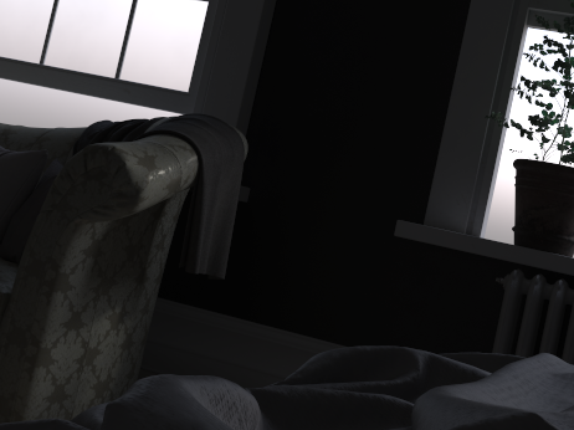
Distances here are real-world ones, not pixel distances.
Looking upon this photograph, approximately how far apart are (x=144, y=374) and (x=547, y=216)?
1.92m

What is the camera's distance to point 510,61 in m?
4.56

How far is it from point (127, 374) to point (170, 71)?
1705 mm

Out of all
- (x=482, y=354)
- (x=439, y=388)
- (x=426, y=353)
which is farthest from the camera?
(x=482, y=354)

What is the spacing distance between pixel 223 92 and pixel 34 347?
6.11 feet

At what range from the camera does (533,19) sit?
4.60m

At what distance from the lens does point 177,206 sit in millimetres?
4082

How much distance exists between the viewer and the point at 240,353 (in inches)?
196

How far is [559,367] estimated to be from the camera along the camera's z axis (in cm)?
190

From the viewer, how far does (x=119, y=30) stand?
530 cm

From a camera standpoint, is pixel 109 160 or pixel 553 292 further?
pixel 553 292

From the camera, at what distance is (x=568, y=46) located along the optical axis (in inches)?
175

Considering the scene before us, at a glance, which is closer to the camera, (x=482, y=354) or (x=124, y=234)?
(x=482, y=354)

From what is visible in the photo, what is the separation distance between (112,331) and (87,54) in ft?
6.46

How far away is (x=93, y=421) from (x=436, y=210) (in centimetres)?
370

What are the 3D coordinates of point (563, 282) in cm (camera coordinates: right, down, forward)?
(107, 26, 424)

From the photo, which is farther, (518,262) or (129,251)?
(518,262)

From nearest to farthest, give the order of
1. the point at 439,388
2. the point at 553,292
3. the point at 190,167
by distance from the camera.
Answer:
1. the point at 439,388
2. the point at 190,167
3. the point at 553,292

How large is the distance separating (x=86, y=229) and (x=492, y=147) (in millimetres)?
1879

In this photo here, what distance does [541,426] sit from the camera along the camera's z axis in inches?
28.5

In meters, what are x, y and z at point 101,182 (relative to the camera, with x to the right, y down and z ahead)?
(-0.57, -0.10, 3.40)

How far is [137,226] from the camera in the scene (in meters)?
3.78

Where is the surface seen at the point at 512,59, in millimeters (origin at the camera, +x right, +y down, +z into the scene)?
(947, -654, 4564)
